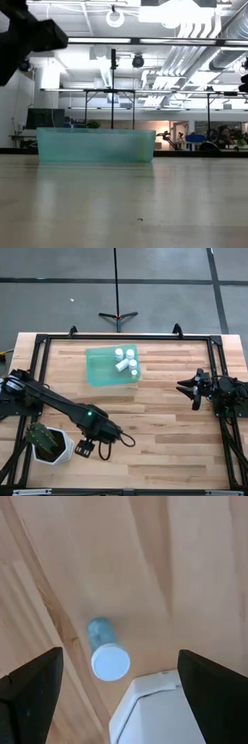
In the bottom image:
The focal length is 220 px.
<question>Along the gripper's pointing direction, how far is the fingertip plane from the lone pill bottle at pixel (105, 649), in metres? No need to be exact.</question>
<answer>Looks like 0.04 metres.</answer>
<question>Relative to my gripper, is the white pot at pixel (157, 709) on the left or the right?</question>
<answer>The answer is right.</answer>
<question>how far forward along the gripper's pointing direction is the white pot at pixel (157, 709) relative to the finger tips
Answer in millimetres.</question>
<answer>Approximately 72 millimetres.</answer>
